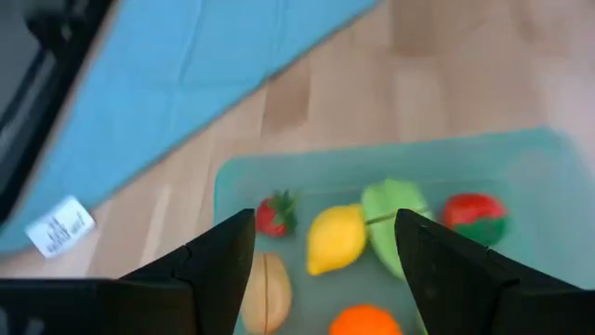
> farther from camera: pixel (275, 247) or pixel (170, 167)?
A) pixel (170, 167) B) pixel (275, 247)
A
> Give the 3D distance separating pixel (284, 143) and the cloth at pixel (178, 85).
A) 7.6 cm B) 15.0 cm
B
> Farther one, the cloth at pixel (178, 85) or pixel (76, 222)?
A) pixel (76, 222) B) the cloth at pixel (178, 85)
B
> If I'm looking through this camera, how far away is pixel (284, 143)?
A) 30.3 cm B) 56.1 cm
A
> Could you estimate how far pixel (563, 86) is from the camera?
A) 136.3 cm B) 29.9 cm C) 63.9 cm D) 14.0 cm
B
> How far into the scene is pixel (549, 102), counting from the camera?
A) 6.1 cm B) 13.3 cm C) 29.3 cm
C
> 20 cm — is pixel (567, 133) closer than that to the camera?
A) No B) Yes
A
